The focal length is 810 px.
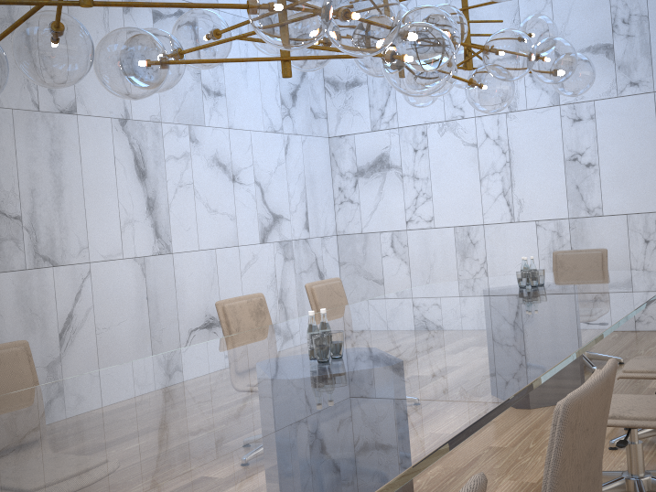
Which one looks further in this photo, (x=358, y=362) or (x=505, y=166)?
(x=505, y=166)

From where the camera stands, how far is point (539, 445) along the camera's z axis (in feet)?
15.7

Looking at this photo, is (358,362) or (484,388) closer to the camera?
(484,388)

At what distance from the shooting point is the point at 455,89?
9.38 metres

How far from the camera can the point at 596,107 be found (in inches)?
336

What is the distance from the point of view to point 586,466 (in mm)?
1964

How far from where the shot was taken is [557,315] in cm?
422

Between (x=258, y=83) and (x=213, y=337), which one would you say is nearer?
(x=213, y=337)

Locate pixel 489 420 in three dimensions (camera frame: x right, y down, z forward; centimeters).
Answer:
(47, 50, 234)

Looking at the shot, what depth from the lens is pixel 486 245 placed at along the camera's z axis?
9313mm

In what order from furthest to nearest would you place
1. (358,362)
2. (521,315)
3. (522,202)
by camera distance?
1. (522,202)
2. (521,315)
3. (358,362)

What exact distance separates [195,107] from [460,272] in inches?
142

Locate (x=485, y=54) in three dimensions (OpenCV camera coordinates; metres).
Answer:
(0.84, -1.02, 4.27)

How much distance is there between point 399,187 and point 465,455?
5.48m

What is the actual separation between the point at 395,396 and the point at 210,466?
0.79 m

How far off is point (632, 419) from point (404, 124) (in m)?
6.61

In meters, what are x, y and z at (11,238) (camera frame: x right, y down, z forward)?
(-2.41, -0.06, 6.36)

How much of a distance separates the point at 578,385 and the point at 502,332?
2.20 metres

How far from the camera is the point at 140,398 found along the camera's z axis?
10.1ft

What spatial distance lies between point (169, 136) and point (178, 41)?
14.4ft

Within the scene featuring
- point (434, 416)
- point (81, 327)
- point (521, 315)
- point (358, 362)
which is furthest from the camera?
point (81, 327)

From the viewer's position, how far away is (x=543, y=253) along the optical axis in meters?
8.95

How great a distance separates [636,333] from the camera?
27.4 feet
